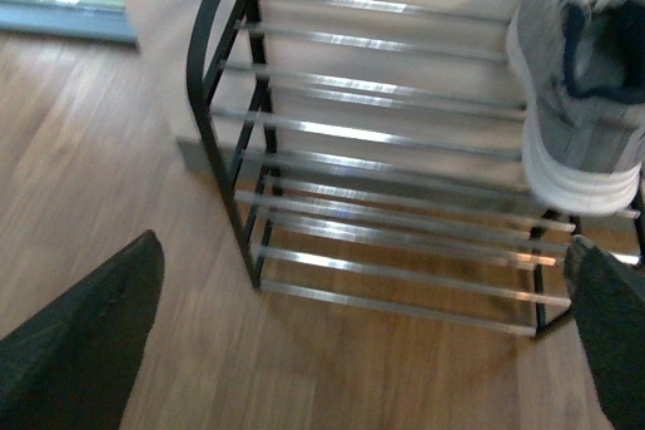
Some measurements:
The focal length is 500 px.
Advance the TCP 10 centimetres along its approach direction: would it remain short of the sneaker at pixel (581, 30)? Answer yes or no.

yes

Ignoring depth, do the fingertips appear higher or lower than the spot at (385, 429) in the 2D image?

higher

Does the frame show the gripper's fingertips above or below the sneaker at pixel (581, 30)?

below

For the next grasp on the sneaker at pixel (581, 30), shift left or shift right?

right

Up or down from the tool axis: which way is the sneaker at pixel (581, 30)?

down

